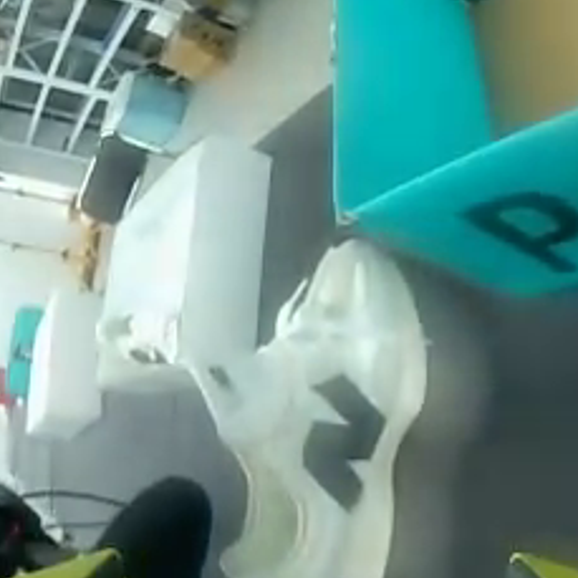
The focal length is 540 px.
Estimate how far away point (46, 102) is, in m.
4.097
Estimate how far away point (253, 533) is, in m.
0.396
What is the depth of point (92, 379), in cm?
120.3
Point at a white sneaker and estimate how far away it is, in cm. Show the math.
Pixel: (319, 407)
Edges: (221, 433), (419, 405)
Span in the image = sqrt((419 - 221)**2 + (433 - 405)**2) = 200 px
Actual span ~ 14.8 cm
Distance from the camera = focal length * actual span / span in the image = 540 * 14.8 / 200 = 40.0 cm
